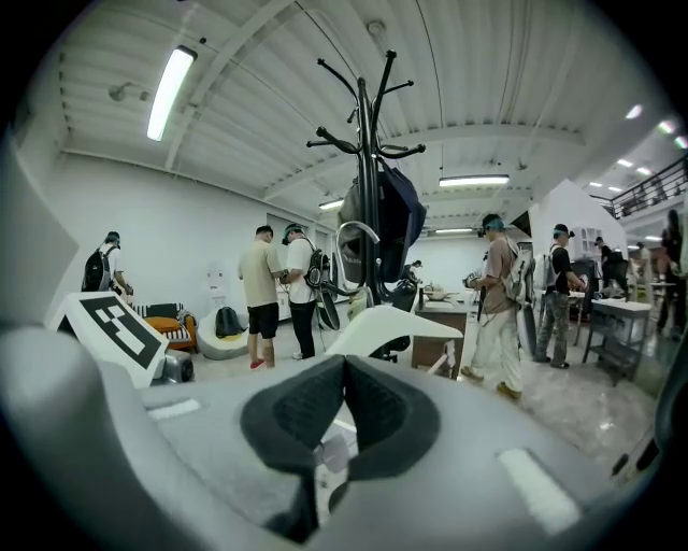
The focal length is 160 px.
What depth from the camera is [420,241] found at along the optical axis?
4.869 metres

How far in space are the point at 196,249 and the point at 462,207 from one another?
6.200 m

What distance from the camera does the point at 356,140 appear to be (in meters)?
1.965

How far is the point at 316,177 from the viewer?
2.519 metres

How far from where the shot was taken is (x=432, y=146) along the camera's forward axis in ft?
6.298

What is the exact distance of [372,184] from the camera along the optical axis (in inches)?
13.23

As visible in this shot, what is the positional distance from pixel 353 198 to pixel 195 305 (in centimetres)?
315.7

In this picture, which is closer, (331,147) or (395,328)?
(395,328)

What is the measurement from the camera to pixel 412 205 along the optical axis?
0.308m

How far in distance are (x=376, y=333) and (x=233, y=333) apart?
2776mm

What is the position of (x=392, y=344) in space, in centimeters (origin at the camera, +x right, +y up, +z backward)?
(48.1, -71.3, -153.9)

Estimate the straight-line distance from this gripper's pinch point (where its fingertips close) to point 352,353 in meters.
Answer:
0.037

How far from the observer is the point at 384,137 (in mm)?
1863

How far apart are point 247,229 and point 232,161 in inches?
53.28

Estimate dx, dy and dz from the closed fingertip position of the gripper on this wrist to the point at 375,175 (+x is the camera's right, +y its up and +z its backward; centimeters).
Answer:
(7.6, 27.8, -22.9)

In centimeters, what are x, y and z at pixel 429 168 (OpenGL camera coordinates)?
(153.3, 193.6, -246.6)

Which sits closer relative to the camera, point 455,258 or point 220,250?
point 220,250

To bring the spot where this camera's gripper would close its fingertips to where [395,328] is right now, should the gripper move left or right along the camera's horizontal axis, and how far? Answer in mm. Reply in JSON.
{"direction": "right", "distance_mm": 60}

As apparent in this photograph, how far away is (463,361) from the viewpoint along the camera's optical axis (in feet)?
5.585

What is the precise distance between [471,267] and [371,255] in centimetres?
539.6

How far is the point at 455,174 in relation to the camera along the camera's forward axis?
251.2 centimetres

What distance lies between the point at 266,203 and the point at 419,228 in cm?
397.3

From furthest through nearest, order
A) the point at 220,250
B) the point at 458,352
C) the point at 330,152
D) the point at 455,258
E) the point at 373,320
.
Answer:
1. the point at 455,258
2. the point at 220,250
3. the point at 330,152
4. the point at 458,352
5. the point at 373,320

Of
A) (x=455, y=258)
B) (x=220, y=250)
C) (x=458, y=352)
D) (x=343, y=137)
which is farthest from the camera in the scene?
(x=455, y=258)

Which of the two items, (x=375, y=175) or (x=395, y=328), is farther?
(x=375, y=175)

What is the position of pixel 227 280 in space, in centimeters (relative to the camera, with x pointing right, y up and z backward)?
(-218.4, -10.7, -262.8)

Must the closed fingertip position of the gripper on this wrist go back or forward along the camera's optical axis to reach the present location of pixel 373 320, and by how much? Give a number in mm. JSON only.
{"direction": "forward", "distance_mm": 50}
